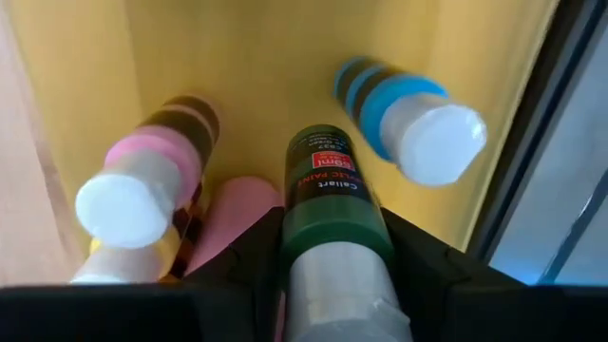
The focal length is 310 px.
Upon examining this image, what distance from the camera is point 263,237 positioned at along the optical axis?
7.9 centimetres

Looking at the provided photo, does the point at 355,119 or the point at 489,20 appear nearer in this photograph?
the point at 355,119

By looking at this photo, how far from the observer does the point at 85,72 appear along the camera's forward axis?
16.7 centimetres

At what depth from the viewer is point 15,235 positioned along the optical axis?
0.208 metres

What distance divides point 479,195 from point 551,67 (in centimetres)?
9.0

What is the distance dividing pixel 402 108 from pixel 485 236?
17.5 centimetres

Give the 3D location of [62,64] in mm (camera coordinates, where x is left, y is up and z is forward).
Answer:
(129, 56, 164)

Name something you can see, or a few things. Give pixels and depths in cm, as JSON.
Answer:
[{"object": "blue-banded bottle", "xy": [404, 118], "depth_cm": 9.5}, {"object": "pink-banded bottle", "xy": [147, 185], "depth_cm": 9.3}, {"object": "green paint bottle", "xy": [332, 203], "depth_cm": 8.5}]

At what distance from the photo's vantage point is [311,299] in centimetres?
6.5

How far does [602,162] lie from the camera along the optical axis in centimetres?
21.9

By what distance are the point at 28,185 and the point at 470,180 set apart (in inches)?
11.58

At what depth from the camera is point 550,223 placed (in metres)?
0.241

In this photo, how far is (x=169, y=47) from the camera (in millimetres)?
165

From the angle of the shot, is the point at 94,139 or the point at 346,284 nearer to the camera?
the point at 346,284

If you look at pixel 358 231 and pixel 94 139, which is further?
pixel 94 139

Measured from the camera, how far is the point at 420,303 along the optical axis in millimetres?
70

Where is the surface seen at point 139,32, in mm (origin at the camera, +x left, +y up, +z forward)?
(86, 72, 161)

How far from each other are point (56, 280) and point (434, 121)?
279 millimetres
